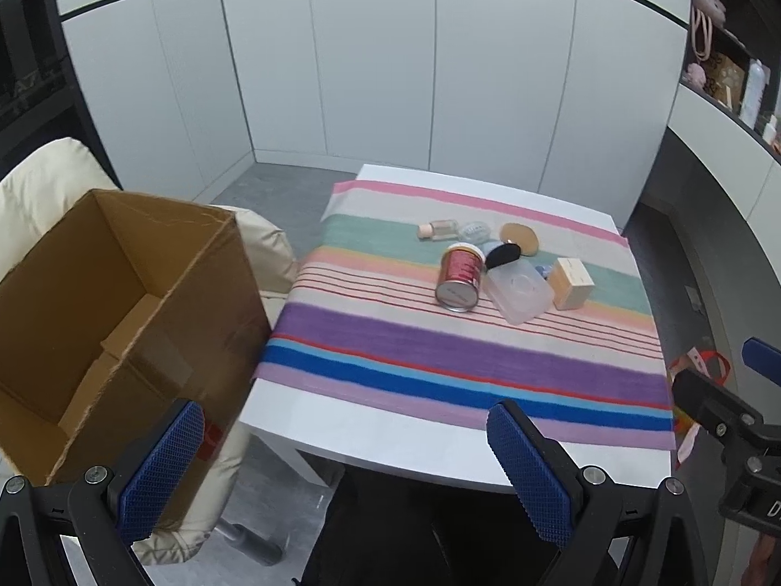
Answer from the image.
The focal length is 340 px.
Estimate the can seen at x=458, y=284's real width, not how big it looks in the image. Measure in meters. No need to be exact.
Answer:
0.05 meters.
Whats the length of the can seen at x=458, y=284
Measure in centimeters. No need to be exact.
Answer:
9 centimeters.
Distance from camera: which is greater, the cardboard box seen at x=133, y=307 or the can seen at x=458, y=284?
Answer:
The cardboard box.
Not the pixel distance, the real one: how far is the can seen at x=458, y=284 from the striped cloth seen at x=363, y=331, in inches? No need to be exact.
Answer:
5 inches.
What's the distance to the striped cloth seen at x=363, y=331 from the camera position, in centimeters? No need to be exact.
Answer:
40 centimeters.
